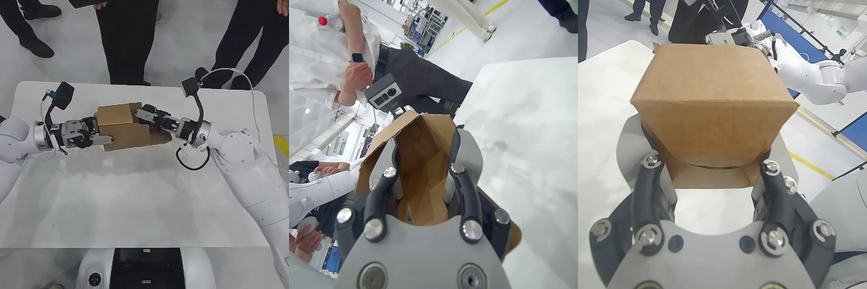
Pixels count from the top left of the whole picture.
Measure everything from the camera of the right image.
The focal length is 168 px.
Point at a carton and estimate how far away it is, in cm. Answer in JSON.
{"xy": [713, 103], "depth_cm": 6.9}
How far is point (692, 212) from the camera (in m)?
0.338
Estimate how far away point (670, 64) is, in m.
0.089
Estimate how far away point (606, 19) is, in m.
1.871
